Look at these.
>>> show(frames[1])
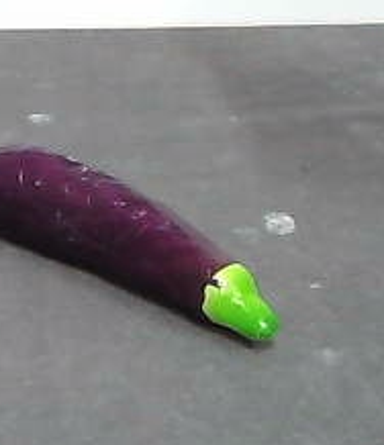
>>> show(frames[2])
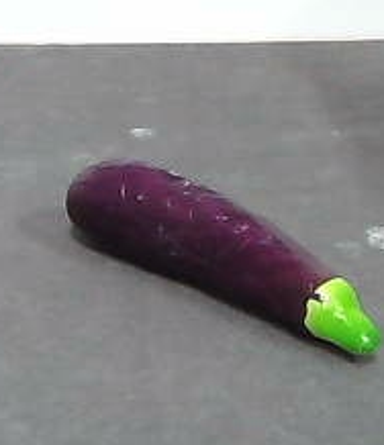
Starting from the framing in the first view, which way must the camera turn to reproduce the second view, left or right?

left

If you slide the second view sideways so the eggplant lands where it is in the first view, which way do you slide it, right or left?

left

